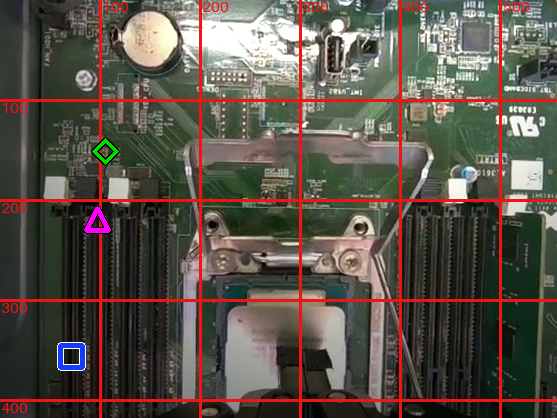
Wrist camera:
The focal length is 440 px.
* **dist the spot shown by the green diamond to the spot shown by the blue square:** 7.7 cm.
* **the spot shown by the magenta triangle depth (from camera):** 15.9 cm.
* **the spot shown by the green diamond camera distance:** 16.2 cm.
